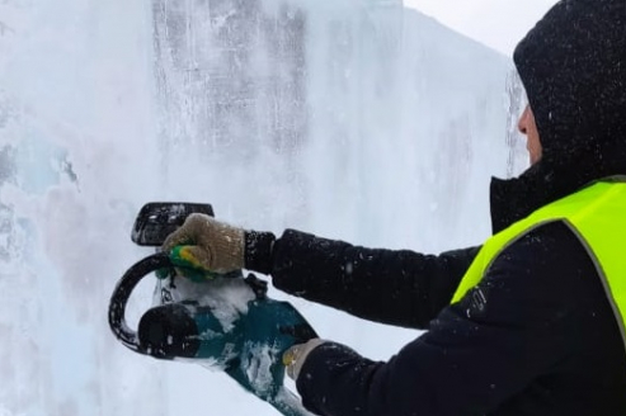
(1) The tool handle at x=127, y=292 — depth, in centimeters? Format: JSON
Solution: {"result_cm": 136.7}
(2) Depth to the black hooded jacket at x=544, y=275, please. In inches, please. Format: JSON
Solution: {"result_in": 42.8}
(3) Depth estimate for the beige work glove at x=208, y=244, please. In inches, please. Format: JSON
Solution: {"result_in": 55.7}
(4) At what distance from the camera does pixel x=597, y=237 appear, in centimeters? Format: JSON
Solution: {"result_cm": 109.3}
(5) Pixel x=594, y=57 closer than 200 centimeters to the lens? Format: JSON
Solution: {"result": true}
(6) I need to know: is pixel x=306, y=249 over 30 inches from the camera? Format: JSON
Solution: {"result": true}
